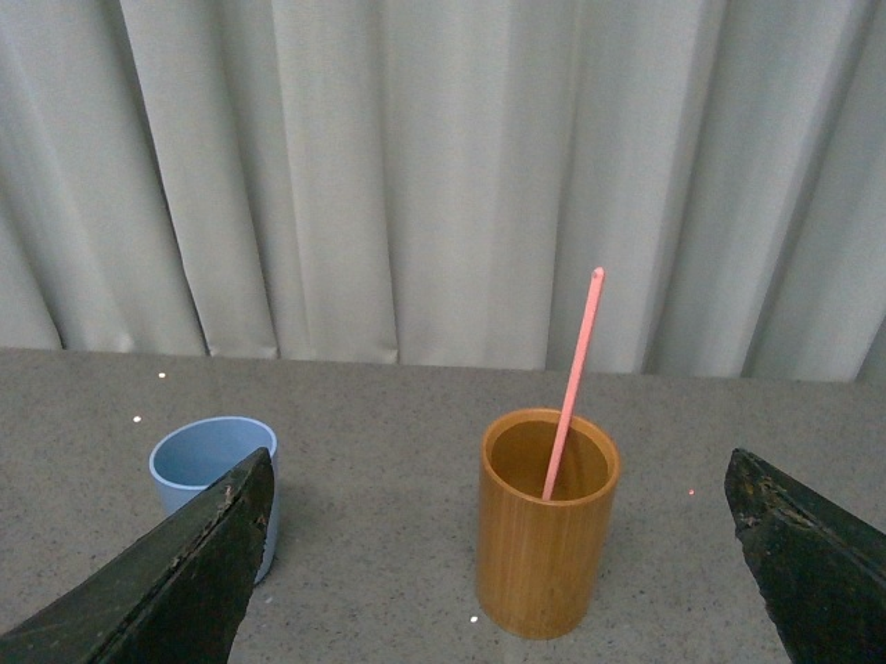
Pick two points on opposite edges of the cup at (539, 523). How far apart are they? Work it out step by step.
Actual size ≈ 7.6 cm
Edge pixels: (479, 520), (607, 527)
Size in pixels = √((607 - 479)² + (527 - 520)²) = 128 px
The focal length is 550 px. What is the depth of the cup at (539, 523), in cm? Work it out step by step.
Depth = focal length × actual size / size in pixels = 550 × 7.6 / 128 = 32.7 cm
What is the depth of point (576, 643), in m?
0.358
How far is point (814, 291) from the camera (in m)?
0.608
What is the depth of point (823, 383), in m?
0.605
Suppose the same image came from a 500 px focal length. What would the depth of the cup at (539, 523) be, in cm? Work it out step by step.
Depth = focal length × actual size / size in pixels = 500 × 7.6 / 128 = 29.7 cm
